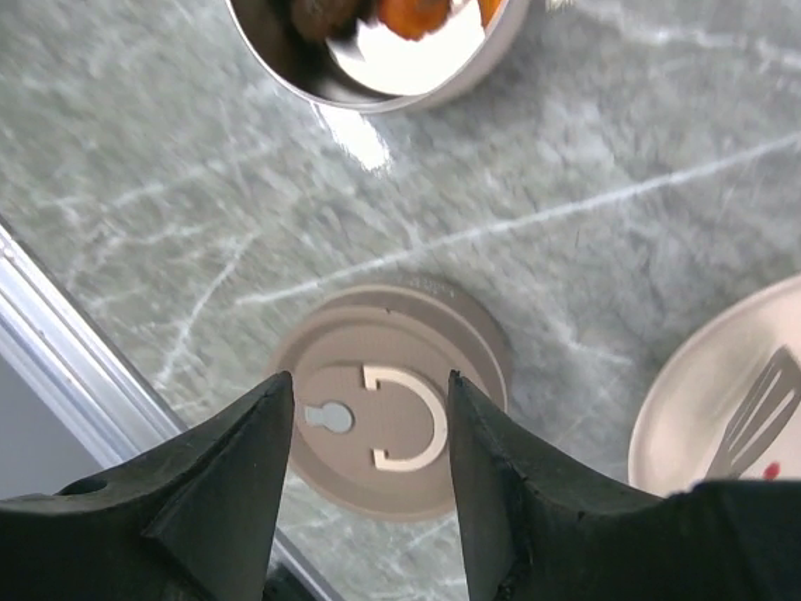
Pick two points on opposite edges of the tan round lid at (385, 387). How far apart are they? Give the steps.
Physical size ≈ 12.5 cm
Endpoints: (329, 497), (442, 280)
Size in pixels = √((442 - 329)² + (497 - 280)²) = 245 px
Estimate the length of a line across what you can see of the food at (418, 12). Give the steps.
Physical size ≈ 2.9 cm
Endpoints: (378, 12), (447, 12)
Size in pixels = 447 - 378 = 69 px
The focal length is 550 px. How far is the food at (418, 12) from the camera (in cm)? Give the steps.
Depth = focal length · physical size / size in pixels = 550 · 2.9 / 69 = 23.1 cm
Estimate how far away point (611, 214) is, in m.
0.26
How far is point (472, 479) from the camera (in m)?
0.10
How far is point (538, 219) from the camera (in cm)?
26.6
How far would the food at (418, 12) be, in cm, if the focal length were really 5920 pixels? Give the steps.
Depth = focal length · physical size / size in pixels = 5920 · 2.9 / 69 = 248.8 cm
